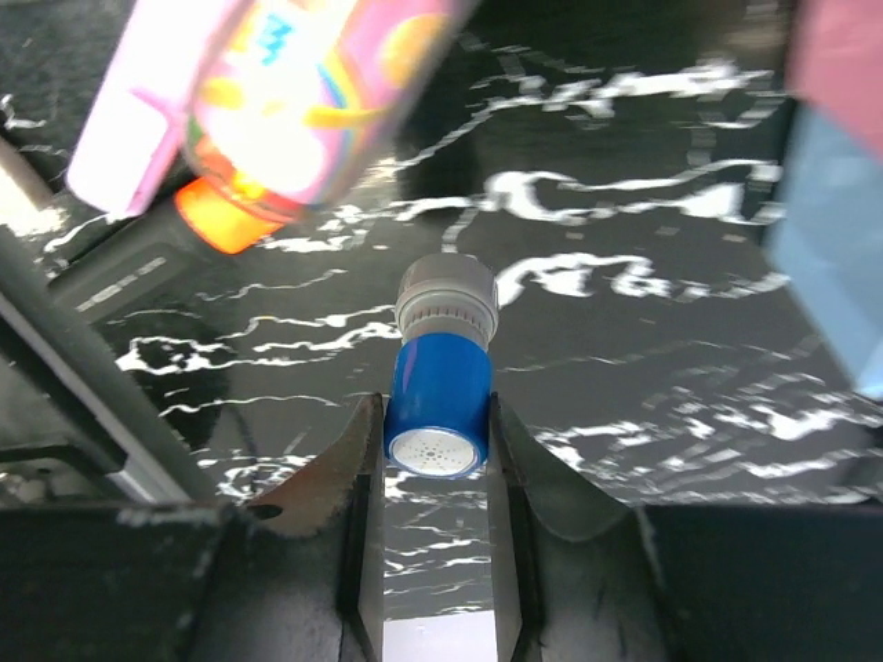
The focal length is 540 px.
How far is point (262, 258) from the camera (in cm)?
20.6
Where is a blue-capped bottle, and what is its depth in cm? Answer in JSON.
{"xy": [446, 306], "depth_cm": 14.7}
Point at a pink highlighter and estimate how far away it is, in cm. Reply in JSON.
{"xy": [133, 131], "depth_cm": 15.3}
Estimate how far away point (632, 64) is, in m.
0.165
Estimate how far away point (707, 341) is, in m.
0.258
